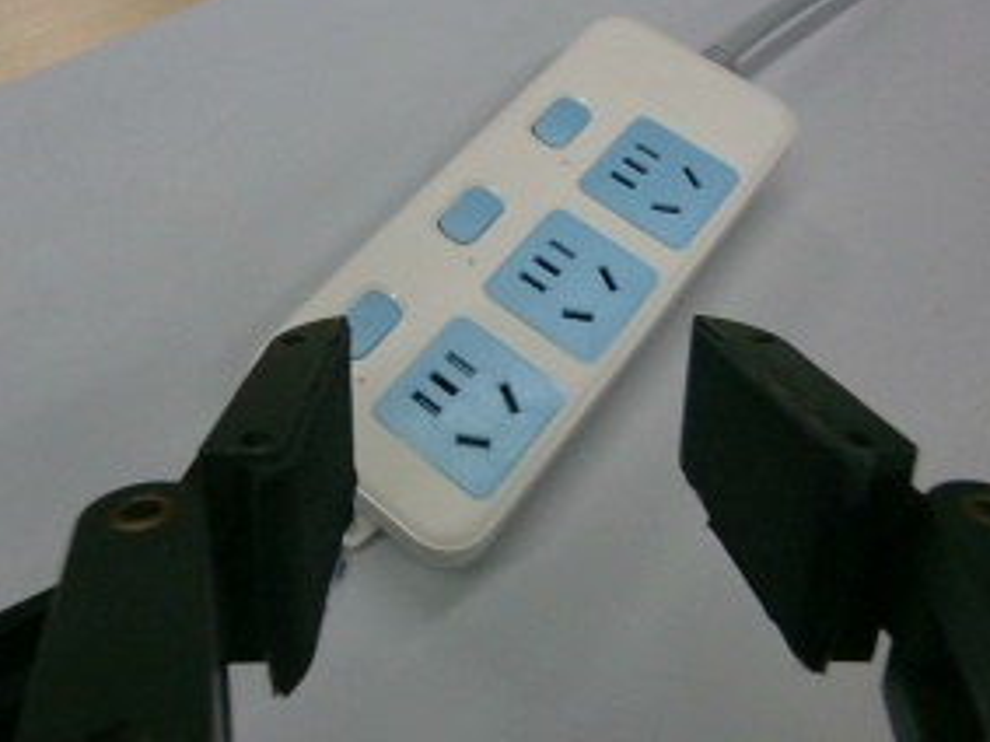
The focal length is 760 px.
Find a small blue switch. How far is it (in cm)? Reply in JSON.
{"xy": [564, 120], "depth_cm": 21.9}
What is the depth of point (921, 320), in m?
0.23
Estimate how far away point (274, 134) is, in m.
0.25
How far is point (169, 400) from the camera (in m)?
0.21
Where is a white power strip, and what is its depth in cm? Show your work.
Pixel: (501, 295)
Edges: (416, 193), (628, 354)
Size in the image = sqrt((628 - 416)^2 + (354 - 193)^2) = 266 px
Physical size ≈ 7.1 cm
Depth = focal length * physical size / size in the image = 760 * 7.1 / 266 = 20.3 cm
